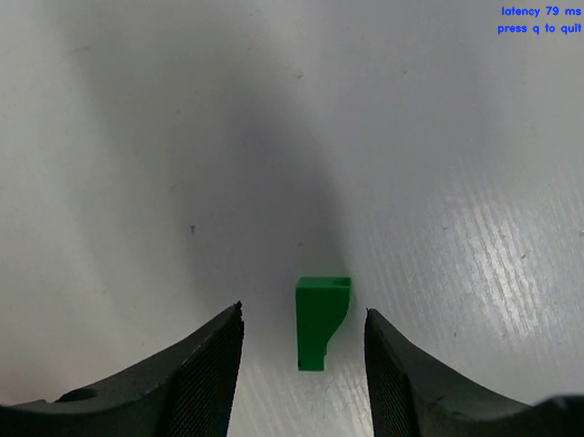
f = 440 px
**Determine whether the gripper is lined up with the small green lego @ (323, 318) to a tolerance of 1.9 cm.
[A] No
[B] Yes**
[B]

